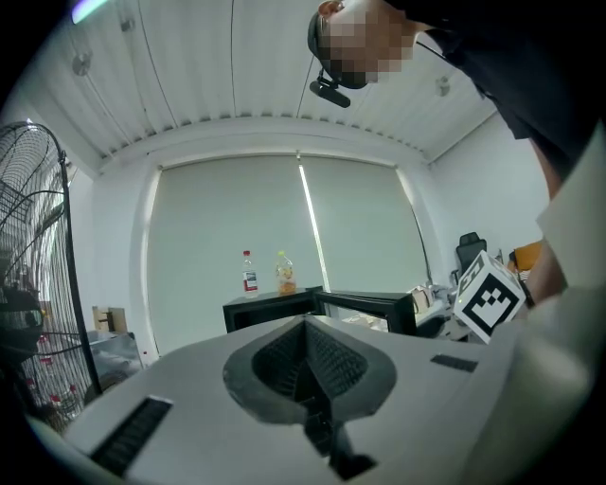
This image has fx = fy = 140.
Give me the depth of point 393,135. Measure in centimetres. approximately 174.1 centimetres
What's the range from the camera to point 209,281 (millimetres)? approximately 1133 millimetres
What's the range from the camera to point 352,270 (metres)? approximately 1.425 metres
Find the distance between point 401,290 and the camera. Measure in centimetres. approximately 150.3 centimetres
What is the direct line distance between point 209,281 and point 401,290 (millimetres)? approximately 2084 millimetres
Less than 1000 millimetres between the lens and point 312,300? yes
